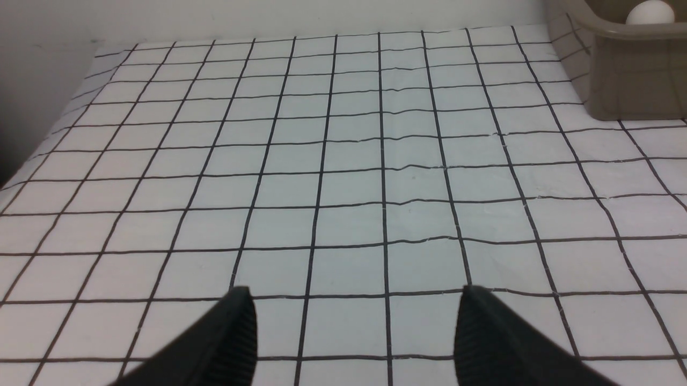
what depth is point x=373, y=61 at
48.5 cm

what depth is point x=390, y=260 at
28.9 cm

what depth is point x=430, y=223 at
31.1 cm

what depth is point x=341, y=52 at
50.3 cm

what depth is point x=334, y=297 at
27.1 cm

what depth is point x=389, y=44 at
50.9 cm

